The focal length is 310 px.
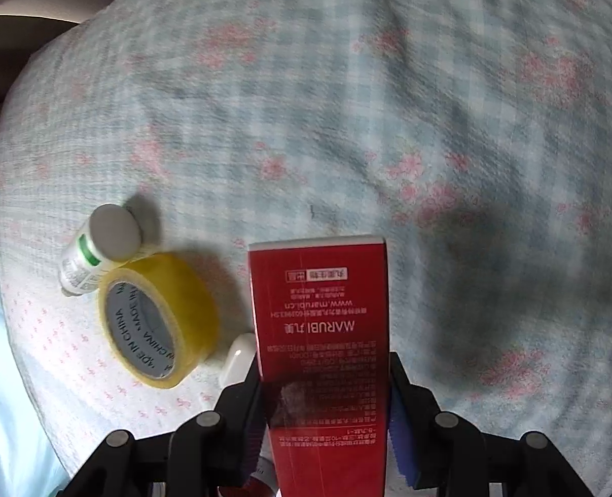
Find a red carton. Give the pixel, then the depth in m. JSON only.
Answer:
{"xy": [322, 341], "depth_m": 0.091}

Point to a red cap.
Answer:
(248, 491)

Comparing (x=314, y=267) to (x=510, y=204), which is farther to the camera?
(x=510, y=204)

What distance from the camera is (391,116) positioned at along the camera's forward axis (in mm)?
148

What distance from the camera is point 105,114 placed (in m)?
0.22

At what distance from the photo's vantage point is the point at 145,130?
0.668 ft

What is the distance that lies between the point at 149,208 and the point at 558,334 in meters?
0.29

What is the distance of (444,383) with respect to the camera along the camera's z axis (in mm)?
158

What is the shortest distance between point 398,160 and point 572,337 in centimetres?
14.5

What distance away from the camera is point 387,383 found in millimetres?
90

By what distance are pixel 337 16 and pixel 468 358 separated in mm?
215

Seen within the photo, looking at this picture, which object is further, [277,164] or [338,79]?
[277,164]

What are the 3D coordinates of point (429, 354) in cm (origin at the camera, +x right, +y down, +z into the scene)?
(7.0, 5.9, 16.0)

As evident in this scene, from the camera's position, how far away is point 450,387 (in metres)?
0.16

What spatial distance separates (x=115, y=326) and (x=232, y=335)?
9.8 cm

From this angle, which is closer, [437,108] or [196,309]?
[437,108]

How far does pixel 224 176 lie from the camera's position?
0.619ft

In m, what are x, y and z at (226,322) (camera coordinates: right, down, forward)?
(-0.057, 0.051, 0.212)

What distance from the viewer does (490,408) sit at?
0.15 meters
